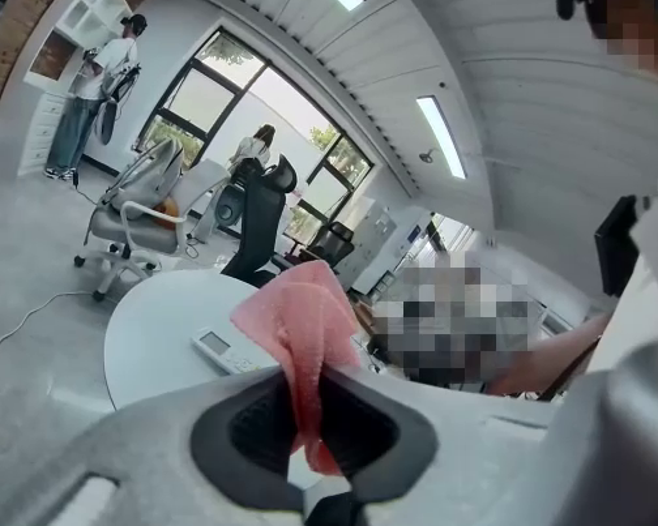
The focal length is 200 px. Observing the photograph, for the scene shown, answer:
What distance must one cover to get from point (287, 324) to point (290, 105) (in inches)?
142.62

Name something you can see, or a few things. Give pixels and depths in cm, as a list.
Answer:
- remote control (229, 350): 28.1 cm
- cloth (304, 337): 8.9 cm

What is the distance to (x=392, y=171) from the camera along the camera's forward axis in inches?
143.30

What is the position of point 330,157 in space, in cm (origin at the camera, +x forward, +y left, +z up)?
(328.1, -6.1, 187.5)

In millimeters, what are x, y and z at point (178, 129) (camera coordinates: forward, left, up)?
(2012, 2068, 1919)

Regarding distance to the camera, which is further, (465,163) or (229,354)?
(465,163)

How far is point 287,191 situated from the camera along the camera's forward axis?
1.182 m

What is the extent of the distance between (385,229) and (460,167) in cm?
183.1

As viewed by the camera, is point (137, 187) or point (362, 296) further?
point (362, 296)

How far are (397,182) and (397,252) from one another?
5.211ft

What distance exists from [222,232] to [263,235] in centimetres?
211.7

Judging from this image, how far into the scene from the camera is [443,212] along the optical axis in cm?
367.2

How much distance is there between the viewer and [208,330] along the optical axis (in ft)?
0.936

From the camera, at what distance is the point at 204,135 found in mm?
2226

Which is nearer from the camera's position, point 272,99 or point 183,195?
point 183,195

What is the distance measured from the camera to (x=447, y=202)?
3604mm

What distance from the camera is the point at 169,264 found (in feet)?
4.191

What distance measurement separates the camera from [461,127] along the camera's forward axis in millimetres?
1822
